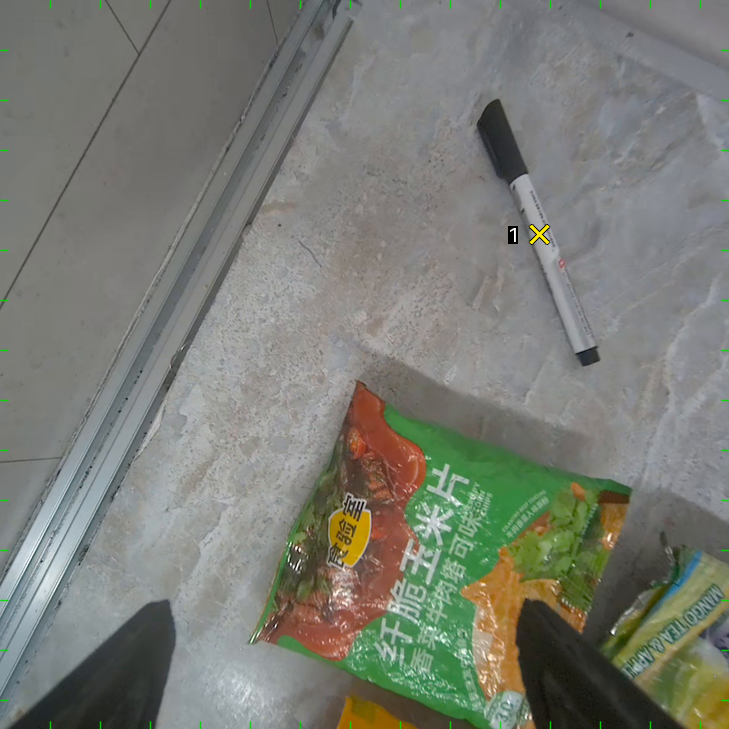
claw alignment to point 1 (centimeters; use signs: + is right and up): [10.6, 5.8]
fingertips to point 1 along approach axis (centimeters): 16.5
